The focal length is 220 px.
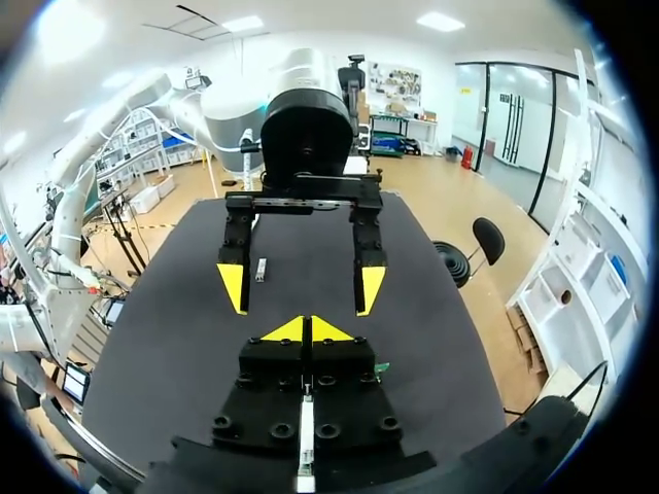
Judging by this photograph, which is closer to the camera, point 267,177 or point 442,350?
point 267,177

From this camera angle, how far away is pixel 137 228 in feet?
6.169

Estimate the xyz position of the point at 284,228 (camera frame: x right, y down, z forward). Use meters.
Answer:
(-0.074, -0.027, 0.512)

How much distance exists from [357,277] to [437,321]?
0.777 feet

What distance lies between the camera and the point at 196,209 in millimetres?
615

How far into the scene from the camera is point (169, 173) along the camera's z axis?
3.386 metres

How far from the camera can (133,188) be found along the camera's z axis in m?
2.862

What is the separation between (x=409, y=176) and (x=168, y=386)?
312.6 cm

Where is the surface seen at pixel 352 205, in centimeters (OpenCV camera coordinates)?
(3.2, -3.1, 18.7)

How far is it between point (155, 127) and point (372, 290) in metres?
4.976

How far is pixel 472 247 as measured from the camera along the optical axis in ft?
5.027

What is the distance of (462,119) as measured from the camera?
314.6 centimetres

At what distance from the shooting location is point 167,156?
3.481 meters

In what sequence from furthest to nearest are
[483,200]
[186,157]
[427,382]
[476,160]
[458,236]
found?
1. [186,157]
2. [476,160]
3. [483,200]
4. [458,236]
5. [427,382]

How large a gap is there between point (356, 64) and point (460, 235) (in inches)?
75.67

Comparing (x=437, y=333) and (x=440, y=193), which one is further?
(x=440, y=193)

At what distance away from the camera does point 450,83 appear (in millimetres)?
2861

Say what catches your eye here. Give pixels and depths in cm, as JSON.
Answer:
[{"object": "module", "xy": [259, 270], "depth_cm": 39.7}]
